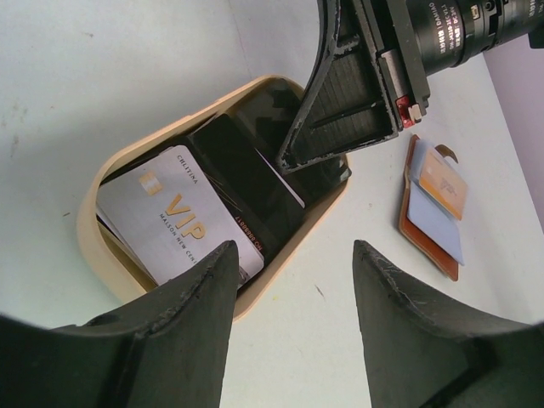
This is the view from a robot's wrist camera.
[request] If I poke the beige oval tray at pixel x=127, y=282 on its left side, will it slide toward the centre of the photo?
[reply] Yes.
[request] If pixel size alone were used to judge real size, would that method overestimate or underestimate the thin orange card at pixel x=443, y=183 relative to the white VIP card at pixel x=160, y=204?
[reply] Underestimate.
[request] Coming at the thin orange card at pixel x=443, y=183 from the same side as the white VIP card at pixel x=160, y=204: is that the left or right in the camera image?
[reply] Left.
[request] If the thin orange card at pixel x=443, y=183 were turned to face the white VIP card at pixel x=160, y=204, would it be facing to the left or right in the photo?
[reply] Left.
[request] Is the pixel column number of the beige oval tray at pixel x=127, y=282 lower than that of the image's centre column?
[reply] Yes.
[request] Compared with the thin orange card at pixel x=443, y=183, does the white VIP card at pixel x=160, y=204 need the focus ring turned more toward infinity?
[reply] No.
